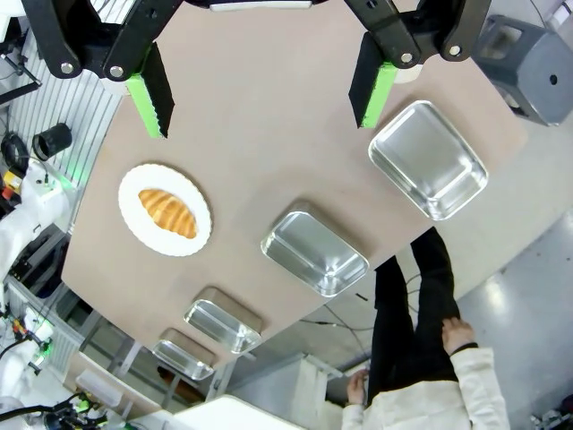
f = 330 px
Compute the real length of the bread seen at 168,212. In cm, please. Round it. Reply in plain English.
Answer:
around 14 cm
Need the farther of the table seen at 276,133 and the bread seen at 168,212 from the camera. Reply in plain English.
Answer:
The bread sits farther back.
